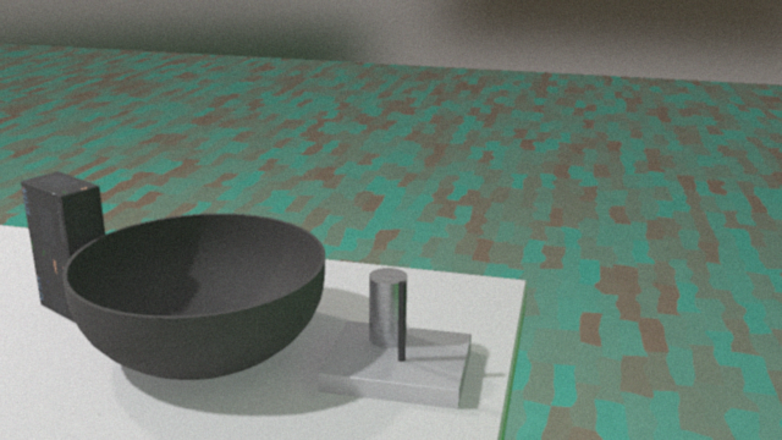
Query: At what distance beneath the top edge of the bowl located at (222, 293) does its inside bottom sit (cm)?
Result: 6.6 centimeters.
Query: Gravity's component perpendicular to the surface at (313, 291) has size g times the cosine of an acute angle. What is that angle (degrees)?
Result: 85°.
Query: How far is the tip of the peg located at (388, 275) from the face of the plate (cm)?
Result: 4.8 centimeters.
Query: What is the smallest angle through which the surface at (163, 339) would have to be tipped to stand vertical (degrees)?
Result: 5°.
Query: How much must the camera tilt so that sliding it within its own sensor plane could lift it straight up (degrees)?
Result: 21°.
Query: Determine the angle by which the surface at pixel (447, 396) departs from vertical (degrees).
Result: 0°.
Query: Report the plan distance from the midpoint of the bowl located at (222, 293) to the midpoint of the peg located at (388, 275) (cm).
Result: 13.0 centimeters.
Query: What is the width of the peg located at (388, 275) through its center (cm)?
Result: 2.6 centimeters.
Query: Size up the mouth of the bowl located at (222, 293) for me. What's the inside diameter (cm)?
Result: 16.9 centimeters.
